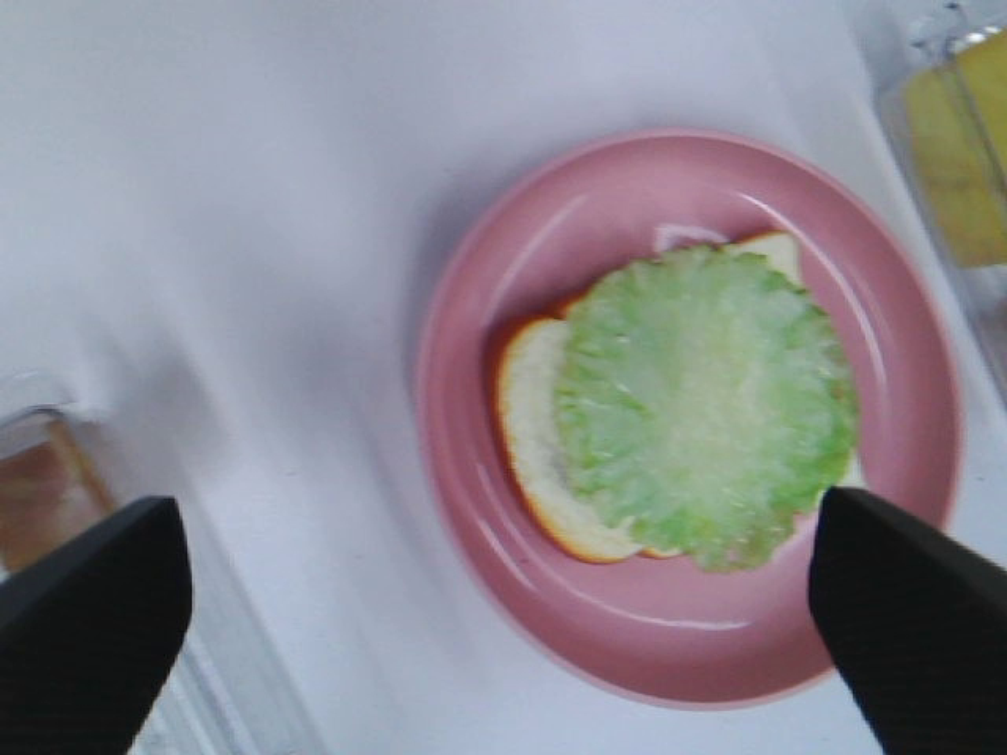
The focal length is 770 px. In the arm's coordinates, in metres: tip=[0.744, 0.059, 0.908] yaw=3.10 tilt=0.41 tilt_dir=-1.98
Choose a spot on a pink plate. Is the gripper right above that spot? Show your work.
Pink plate: at (669, 633)
Spot straight below the gripper: (422, 438)
Offset right in the image ≈ 0.098 m
Offset up in the image ≈ -0.076 m
Image right, in the arm's axes = (cos(yaw), sin(yaw)) = (cos(3.10), sin(3.10)) = (-0.999, 0.042)
Image up, in the arm's axes = (-sin(yaw), cos(yaw)) = (-0.042, -0.999)
Move = offset right * image right + offset up * image up = 0.098 * (-0.999, 0.042) + (-0.076) * (-0.042, -0.999) = (-0.095, 0.080) m
Goal = tip + move = (0.744, 0.059) + (-0.095, 0.080) = (0.649, 0.139) m
Length of the move = sqrt((-0.095)^2 + 0.080^2) = 0.124 m
Lined up (within 0.02 m)? 0.124 >= 0.02, so no
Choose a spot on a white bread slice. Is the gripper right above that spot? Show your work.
White bread slice: at (532, 353)
Spot straight below the gripper: (422, 438)
Offset right in the image ≈ 0.040 m
Offset up in the image ≈ 0.031 m
Image right, in the arm's axes = (cos(yaw), sin(yaw)) = (cos(3.10), sin(3.10)) = (-0.999, 0.042)
Image up, in the arm's axes = (-sin(yaw), cos(yaw)) = (-0.042, -0.999)
Move = offset right * image right + offset up * image up = 0.040 * (-0.999, 0.042) + 0.031 * (-0.042, -0.999) = (-0.041, -0.029) m
Goal = tip + move = (0.744, 0.059) + (-0.041, -0.029) = (0.703, 0.030) m
Length of the move = sqrt((-0.041)^2 + (-0.029)^2) = 0.050 m
Lined up (within 0.02 m)? 0.050 >= 0.02, so no
